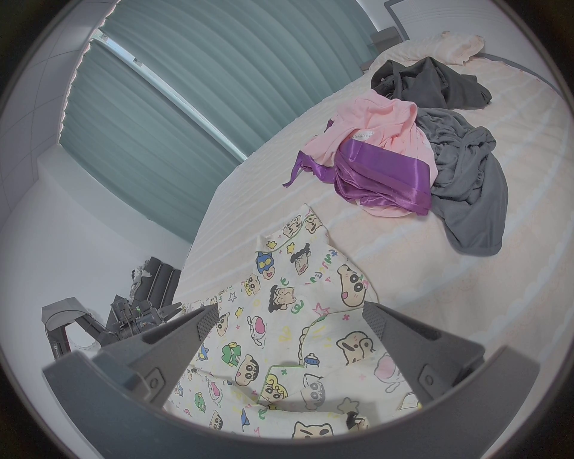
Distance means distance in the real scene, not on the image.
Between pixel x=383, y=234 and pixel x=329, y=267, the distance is 8.7 centimetres.
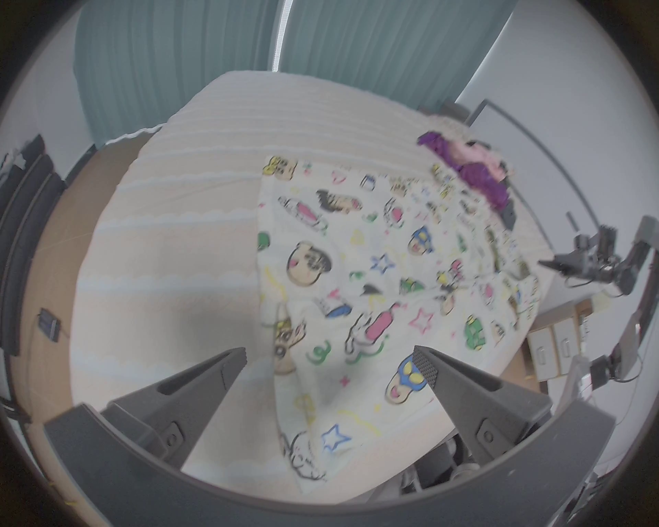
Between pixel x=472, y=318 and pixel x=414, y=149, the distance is 50.1 centimetres.
